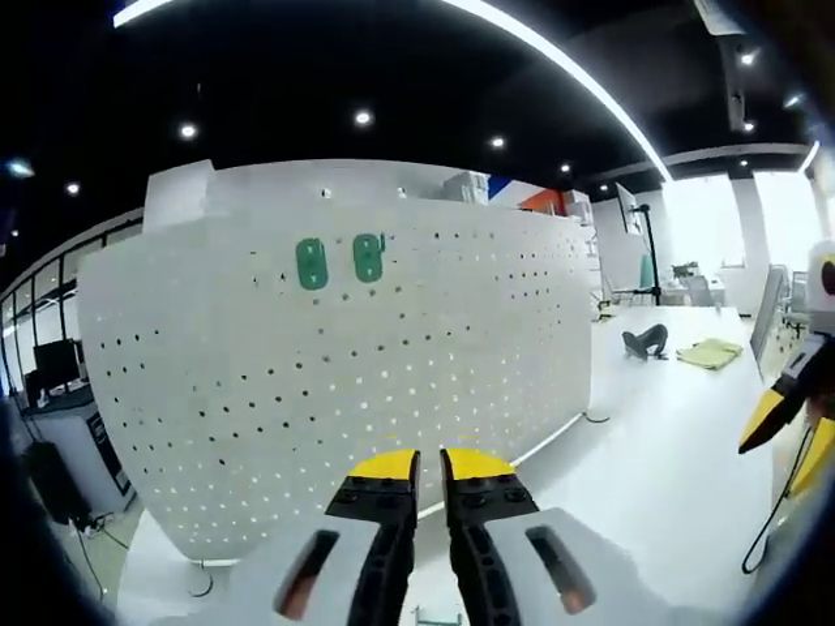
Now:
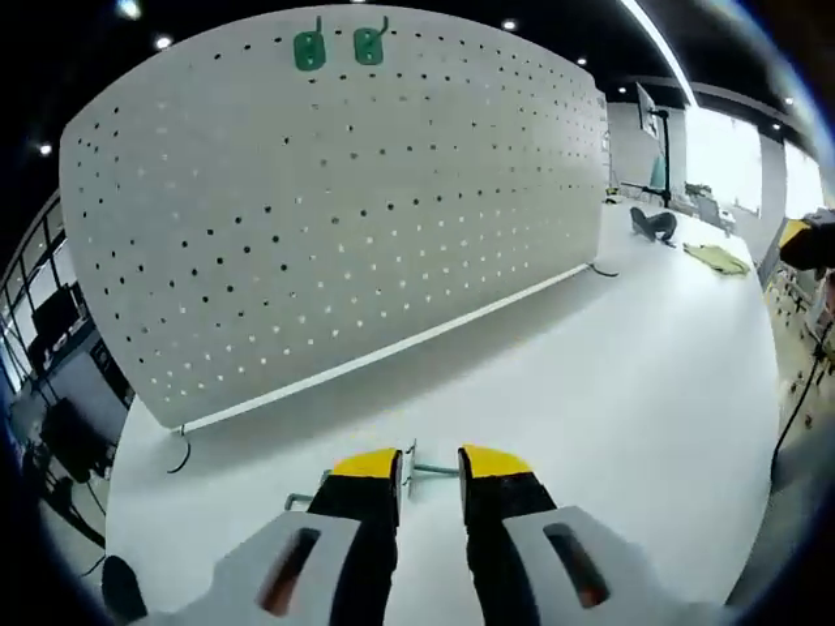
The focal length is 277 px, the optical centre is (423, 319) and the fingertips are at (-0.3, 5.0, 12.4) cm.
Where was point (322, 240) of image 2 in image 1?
[329, 428]
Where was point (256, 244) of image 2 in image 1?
[268, 427]
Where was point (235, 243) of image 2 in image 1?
[249, 422]
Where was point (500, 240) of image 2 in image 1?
[494, 410]
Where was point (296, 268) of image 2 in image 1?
[306, 450]
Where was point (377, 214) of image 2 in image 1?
[378, 405]
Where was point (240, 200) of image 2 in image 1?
[252, 389]
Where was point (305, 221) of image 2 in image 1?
[314, 411]
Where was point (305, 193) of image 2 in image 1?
[312, 389]
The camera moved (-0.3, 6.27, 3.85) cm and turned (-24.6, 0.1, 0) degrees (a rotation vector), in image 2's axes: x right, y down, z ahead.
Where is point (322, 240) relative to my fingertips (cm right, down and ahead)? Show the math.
In image 1: (329, 428)
Lens distortion: too large to triangulate
Estimated depth ≈ 21.5 cm
Right of the camera ≈ -8.5 cm
Down from the camera ≈ -6.7 cm
Offset = (right, down, depth) - fingertips = (-8.5, -6.7, 21.5) - (-0.3, 5.0, 12.4) = (-8.2, -11.7, 9.1) cm
Between the fingers? no
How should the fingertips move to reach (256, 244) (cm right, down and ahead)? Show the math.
In image 1: (268, 427)
Lens distortion: too large to triangulate
Estimated depth ≈ 18.7 cm
Right of the camera ≈ -13.5 cm
Down from the camera ≈ -6.1 cm
Offset = (right, down, depth) - fingertips = (-13.5, -6.1, 18.7) - (-0.3, 5.0, 12.4) = (-13.2, -11.1, 6.3) cm
Between the fingers? no
